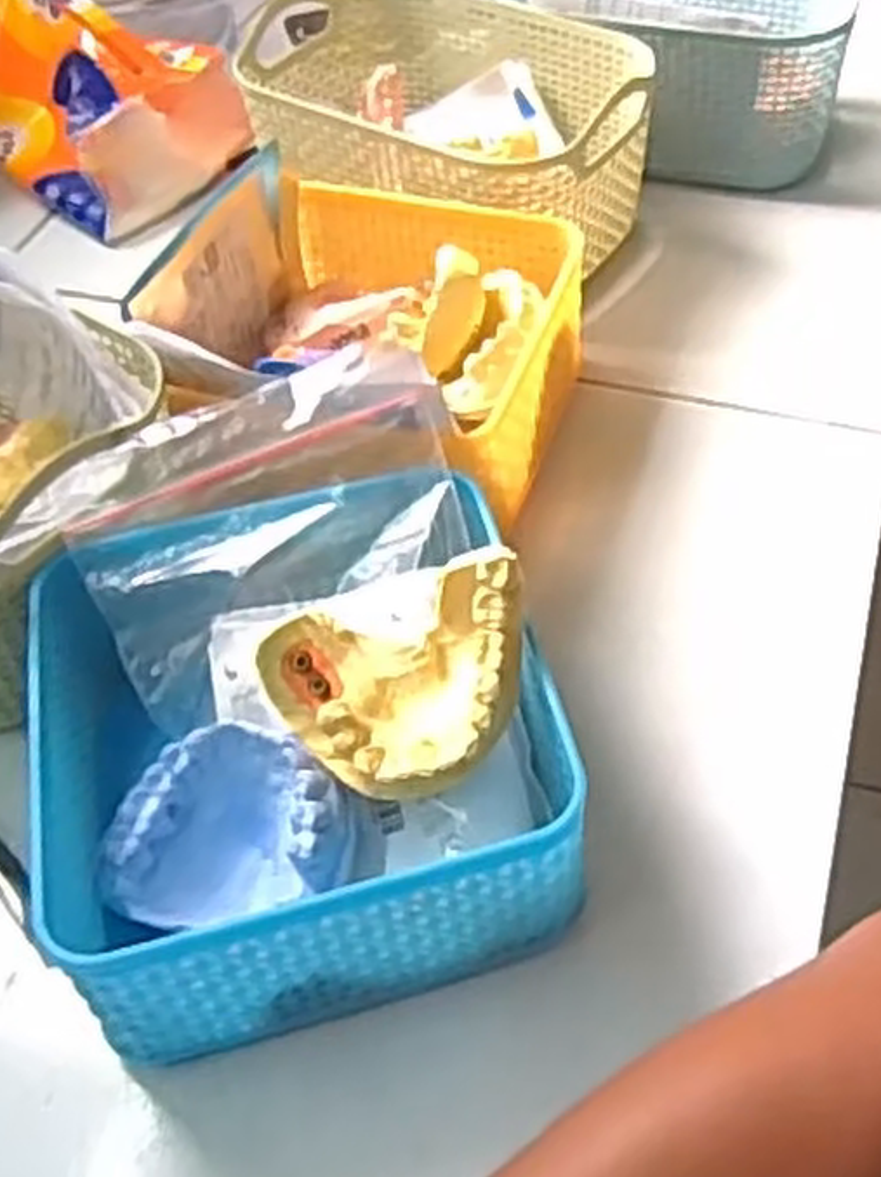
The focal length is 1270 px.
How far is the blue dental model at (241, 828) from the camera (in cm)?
34.0
